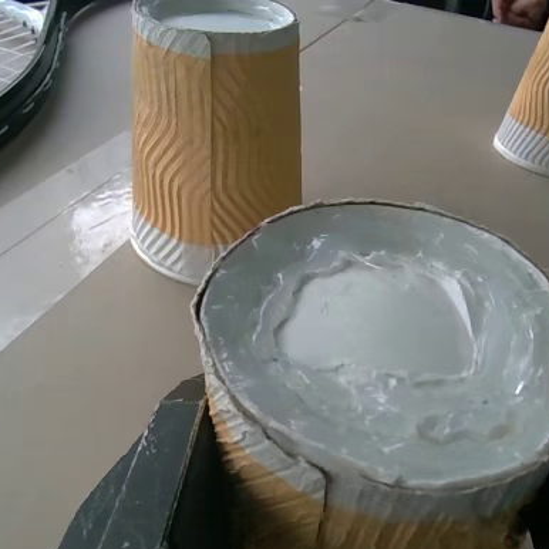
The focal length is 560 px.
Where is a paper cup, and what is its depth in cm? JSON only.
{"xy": [215, 63], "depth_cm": 16.2}
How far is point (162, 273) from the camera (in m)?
0.200
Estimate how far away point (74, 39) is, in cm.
36.5
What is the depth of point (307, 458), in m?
0.064
